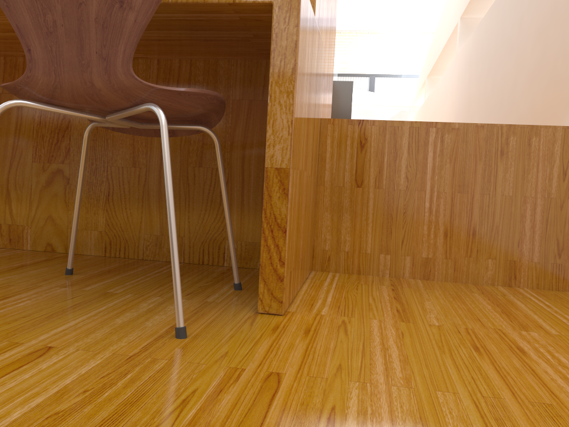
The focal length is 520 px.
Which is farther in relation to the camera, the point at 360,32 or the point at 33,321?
the point at 360,32

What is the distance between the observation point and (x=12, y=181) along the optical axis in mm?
1517

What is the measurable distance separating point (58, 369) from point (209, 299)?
0.42m

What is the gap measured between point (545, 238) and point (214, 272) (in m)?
0.85

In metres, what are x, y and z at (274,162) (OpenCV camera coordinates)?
(-0.02, -0.09, 0.93)

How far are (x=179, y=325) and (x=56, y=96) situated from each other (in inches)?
17.0

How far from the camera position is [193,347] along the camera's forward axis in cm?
75

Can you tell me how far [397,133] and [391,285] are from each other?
397 mm

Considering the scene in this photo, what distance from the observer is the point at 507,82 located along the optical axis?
232cm

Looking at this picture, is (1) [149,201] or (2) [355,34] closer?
(1) [149,201]

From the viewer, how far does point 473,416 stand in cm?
58

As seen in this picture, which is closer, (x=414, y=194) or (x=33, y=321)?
(x=33, y=321)

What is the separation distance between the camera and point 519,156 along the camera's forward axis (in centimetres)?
133

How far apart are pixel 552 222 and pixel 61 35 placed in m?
1.19

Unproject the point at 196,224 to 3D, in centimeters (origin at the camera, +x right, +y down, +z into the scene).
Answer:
(-24, 3, 144)

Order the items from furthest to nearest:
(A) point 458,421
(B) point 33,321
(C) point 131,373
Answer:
(B) point 33,321 → (C) point 131,373 → (A) point 458,421

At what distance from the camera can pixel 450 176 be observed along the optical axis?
1.36 meters

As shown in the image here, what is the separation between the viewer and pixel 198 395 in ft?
1.94

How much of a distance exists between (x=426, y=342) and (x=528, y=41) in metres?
1.66

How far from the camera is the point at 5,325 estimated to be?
805mm

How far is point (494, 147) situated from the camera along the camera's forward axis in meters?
1.34

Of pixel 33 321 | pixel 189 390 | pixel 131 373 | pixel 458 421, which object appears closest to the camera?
pixel 458 421

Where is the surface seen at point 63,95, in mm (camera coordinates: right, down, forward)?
(-366, -195, 860)
